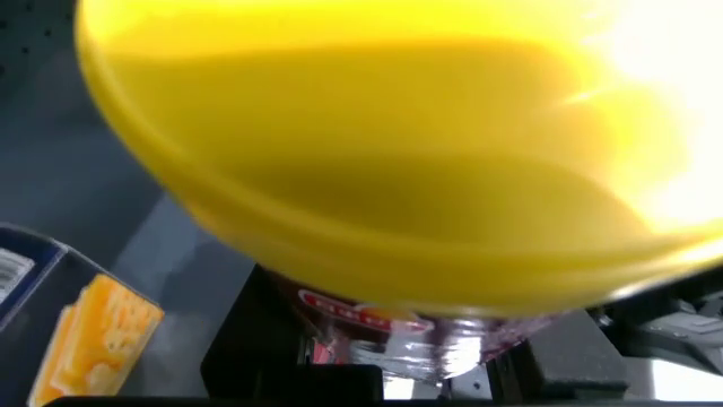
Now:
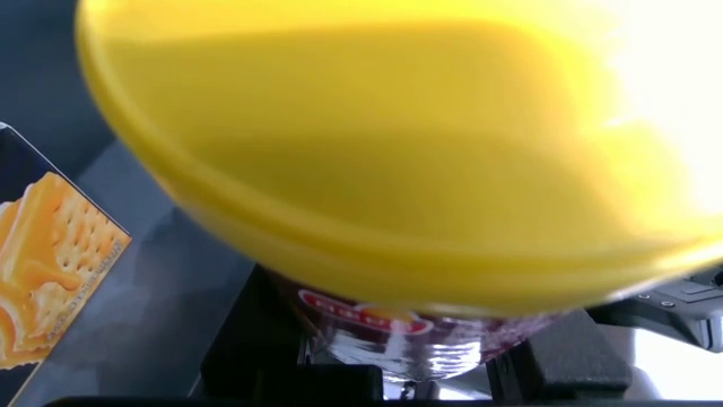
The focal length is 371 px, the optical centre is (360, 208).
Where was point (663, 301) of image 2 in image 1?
[675, 332]
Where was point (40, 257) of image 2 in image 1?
[91, 346]
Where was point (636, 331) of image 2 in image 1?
[654, 362]
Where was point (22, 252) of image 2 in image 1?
[78, 344]
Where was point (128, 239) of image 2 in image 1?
[161, 313]
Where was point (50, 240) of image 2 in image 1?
[99, 330]
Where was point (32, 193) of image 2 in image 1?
[86, 295]
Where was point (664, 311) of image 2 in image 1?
[679, 341]
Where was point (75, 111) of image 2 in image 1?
[110, 196]
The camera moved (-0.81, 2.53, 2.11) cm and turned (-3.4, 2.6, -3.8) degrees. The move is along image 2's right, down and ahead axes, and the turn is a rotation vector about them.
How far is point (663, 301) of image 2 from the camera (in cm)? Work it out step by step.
In image 1: (675, 332)
Lens distortion: small
Without the rotation = (675, 332) rotated by (3.4, -2.6, 3.8) degrees = (634, 323)
Parallax in x = 634 - 663 = -29 px
Pixels from centre = 634 - 360 = 274 px
Depth = (focal length * move right - pixels from centre * move ahead) / parallax = (371 * (-0.81) - 274 * 2.11) / (-29) = (-300.51 - 578.14) / (-29) = -878.65 / (-29) = 30.3 cm
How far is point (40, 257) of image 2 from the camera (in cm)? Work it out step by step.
In image 1: (91, 346)
Lens distortion: small
Without the rotation = (91, 346) rotated by (3.4, -2.6, 3.8) degrees = (62, 307)
Parallax in y = 307 - 257 = 50 px
Pixels from centre = 307 - 208 = 99 px
Depth = (focal length * move down - pixels from centre * move ahead) / parallax = (371 * 2.53 - 99 * 2.11) / 50 = (938.63 - 208.89) / 50 = 729.74 / 50 = 14.6 cm
